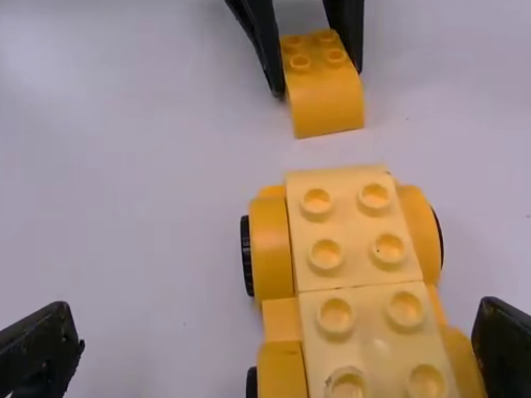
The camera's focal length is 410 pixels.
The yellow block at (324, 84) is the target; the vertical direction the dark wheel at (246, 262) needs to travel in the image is up.
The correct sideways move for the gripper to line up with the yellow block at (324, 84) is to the right.
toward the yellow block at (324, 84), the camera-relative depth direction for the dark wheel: farther
